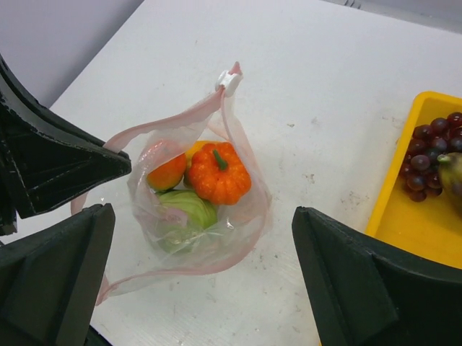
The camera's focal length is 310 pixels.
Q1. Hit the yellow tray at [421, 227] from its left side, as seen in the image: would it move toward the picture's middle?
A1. no

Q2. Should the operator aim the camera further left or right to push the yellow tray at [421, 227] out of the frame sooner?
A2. left

